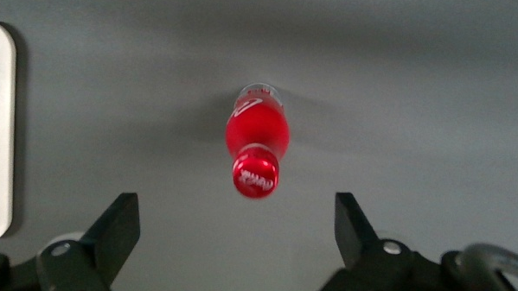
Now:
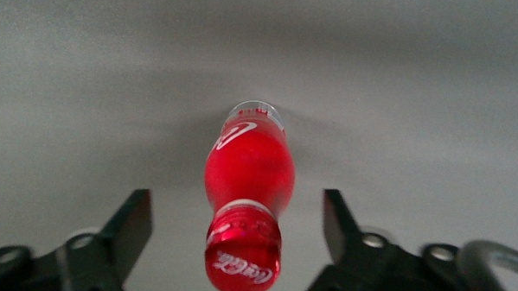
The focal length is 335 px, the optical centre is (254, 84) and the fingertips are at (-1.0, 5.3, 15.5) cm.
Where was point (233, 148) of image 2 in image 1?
[245, 115]
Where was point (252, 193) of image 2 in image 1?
[259, 140]
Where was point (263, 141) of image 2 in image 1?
[267, 110]
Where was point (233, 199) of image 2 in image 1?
[247, 144]
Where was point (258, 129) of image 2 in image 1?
[263, 103]
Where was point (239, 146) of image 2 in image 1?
[250, 113]
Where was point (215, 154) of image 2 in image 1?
[233, 119]
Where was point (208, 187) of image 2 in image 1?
[229, 141]
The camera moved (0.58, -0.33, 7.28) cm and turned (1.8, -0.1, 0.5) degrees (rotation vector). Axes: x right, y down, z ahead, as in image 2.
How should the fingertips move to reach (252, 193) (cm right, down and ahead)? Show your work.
In image 1: (259, 140)
Lens distortion: small
Without the rotation = (259, 140) rotated by (-1.8, 0.1, -0.5) degrees = (260, 151)
Disparity in y = 151 - 193 = -42 px
Pixels from centre = 151 - 84 = 67 px
Depth = (focal length × move down - pixels from centre × move ahead) / disparity = (335 × (-0.33) - 67 × 7.28) / (-42) = (-110.55 - 487.76) / (-42) = -598.31 / (-42) = 14.2 cm
Right of the camera = (x - centre x) × depth / focal length = (252 - 254) × 14.2 / 335 = -0.1 cm
Down from the camera = (y - centre y) × depth / focal length = (193 - 84) × 14.2 / 335 = 4.6 cm
From the fingertips = (right, down, depth) - fingertips = (-0.1, 4.6, 14.2) - (-1.0, 5.3, 15.5) = (0.9, -0.7, -1.3) cm
If I closed now, would that point be between the fingertips? yes
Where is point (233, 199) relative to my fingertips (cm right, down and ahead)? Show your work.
In image 1: (247, 144)
Lens distortion: small
Without the rotation = (247, 144) rotated by (-1.8, 0.1, -0.5) degrees = (248, 155)
Disparity in y = 155 - 199 = -44 px
Pixels from centre = 155 - 84 = 71 px
Depth = (focal length × move down - pixels from centre × move ahead) / disparity = (335 × (-0.33) - 71 × 7.28) / (-44) = (-110.55 - 516.88) / (-44) = -627.43 / (-44) = 14.3 cm
Right of the camera = (x - centre x) × depth / focal length = (233 - 254) × 14.3 / 335 = -0.9 cm
Down from the camera = (y - centre y) × depth / focal length = (199 - 84) × 14.3 / 335 = 4.9 cm
From the fingertips = (right, down, depth) - fingertips = (-0.9, 4.9, 14.3) - (-1.0, 5.3, 15.5) = (0.1, -0.4, -1.2) cm
If I closed now, would that point be between the fingertips? yes
